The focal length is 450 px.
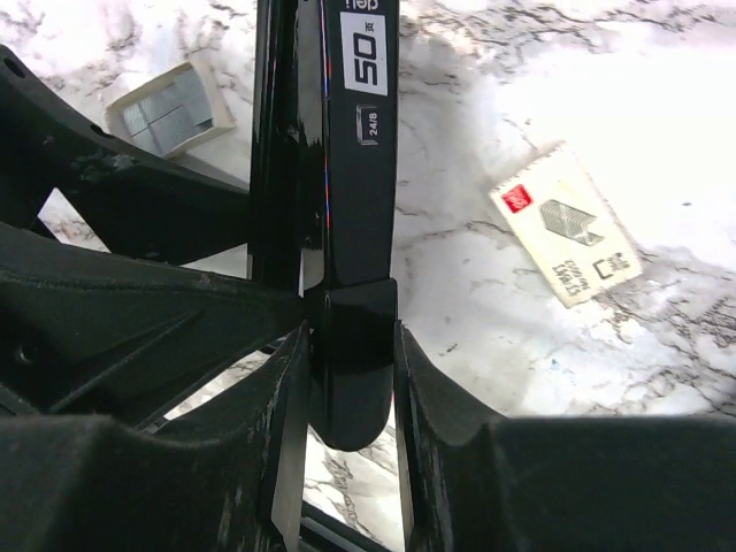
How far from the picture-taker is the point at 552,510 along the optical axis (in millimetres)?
30

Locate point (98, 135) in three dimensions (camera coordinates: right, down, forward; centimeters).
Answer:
(-10.6, -5.5, 17.3)

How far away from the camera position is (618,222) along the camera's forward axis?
171 mm

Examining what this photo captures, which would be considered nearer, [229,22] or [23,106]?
[23,106]

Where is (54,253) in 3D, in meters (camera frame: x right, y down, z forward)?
(-0.081, -0.006, 0.114)

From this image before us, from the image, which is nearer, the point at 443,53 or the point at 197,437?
the point at 197,437

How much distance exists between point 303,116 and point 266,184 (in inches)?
1.21

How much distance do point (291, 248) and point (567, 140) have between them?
0.359ft

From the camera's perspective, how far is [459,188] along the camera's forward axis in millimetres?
185

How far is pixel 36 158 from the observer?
164 millimetres

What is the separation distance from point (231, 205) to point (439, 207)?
0.293 ft

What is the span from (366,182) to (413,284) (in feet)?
0.275

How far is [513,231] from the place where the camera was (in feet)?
0.553

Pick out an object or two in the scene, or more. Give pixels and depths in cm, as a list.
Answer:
- small open white tray (213, 92): 19.6 cm
- staples (161, 115): 20.8 cm
- small white printed cardboard sleeve (565, 224): 16.1 cm

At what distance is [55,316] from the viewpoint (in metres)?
0.116

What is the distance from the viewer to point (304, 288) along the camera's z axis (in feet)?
0.490

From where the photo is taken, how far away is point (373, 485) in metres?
0.252

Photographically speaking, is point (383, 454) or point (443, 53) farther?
point (383, 454)
